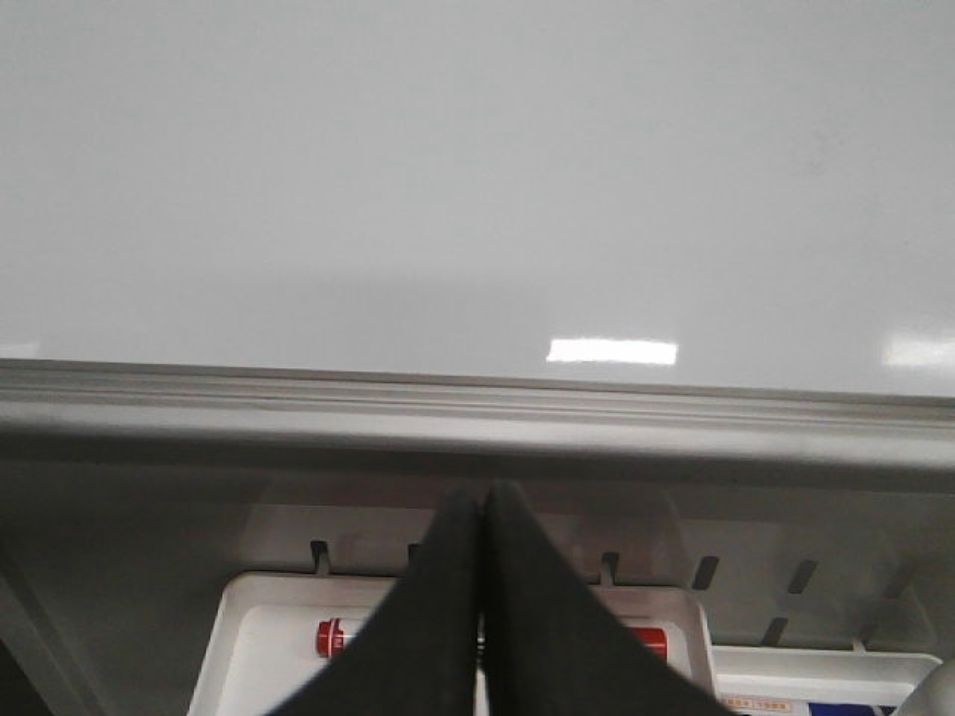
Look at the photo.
By how much, and which way, is the white tray near (270, 643) off to the side of the gripper?
Options: 88 mm left | 88 mm right
Answer: 88 mm left
Exercise: find the lateral displacement from the fingertips to the ledge near (478, 410). (Unit: mm)
Answer: 1 mm left
How far does the arm still need to advance before the fingertips are even with the ledge near (478, 410)?
Options: 82 mm | 168 mm
Answer: 82 mm
How far does the TCP still need to travel forward to reach the level of the white tray near (270, 643)?
Options: 148 mm | 72 mm
Answer: 148 mm
